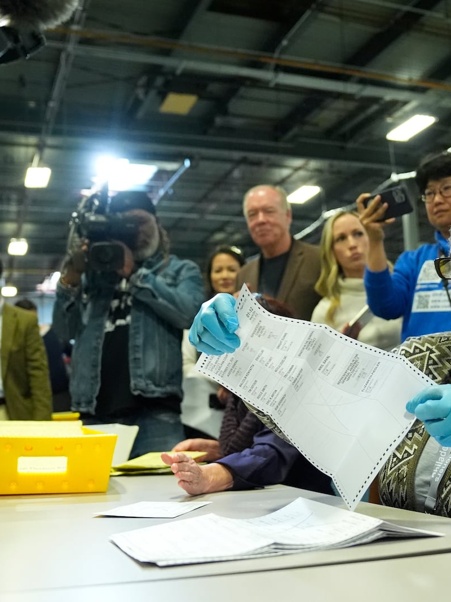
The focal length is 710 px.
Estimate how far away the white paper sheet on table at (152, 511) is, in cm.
118.8
